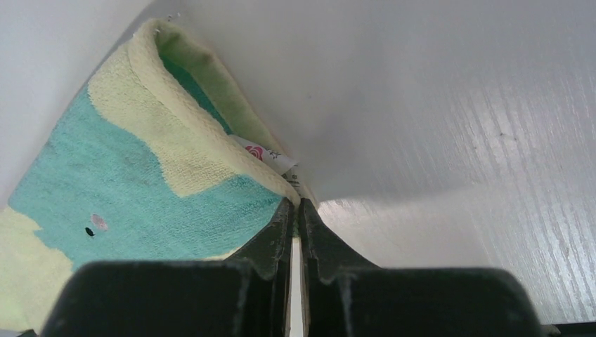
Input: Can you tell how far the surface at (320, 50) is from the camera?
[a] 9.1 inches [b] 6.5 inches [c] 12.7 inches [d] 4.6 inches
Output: [d]
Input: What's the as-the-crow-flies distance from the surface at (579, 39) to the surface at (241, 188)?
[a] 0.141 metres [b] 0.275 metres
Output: [a]
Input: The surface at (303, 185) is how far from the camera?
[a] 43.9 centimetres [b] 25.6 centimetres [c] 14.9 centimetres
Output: [c]
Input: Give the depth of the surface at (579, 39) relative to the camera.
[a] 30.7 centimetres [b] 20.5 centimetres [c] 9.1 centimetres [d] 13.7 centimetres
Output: [c]
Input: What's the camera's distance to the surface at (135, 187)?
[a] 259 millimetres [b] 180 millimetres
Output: [b]
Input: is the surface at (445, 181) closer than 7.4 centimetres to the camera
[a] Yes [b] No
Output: [b]
